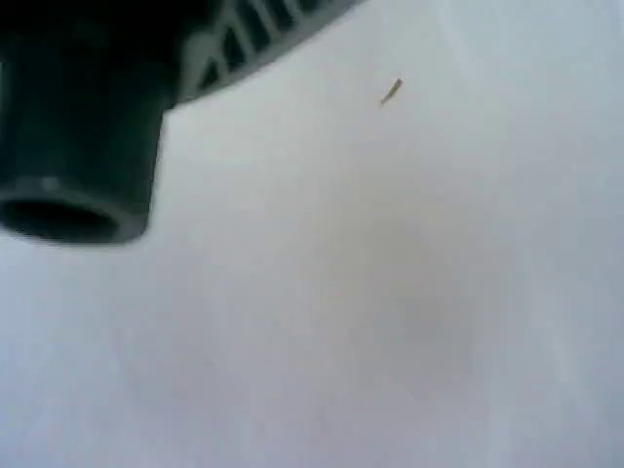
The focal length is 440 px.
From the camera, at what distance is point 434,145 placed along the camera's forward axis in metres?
0.178

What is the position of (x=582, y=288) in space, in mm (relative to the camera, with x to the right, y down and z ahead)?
(110, 24, 177)

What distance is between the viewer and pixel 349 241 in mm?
192

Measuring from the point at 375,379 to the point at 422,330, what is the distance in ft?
0.106

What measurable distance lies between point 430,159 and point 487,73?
3.8 cm

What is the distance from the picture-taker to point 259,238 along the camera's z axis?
0.655 feet

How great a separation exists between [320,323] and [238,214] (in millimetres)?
62

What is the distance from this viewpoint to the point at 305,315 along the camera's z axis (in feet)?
0.664

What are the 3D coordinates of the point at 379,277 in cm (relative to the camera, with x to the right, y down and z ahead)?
(3.2, 2.2, 19.2)

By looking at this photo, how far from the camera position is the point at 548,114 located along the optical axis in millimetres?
168

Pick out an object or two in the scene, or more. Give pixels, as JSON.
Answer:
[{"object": "dark sleeve", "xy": [73, 147]}]

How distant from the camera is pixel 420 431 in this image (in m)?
0.203

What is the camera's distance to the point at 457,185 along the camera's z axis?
179 mm

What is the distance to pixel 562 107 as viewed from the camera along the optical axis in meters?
0.166

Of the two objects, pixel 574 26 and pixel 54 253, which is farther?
pixel 54 253

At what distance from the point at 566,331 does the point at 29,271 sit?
0.833 ft
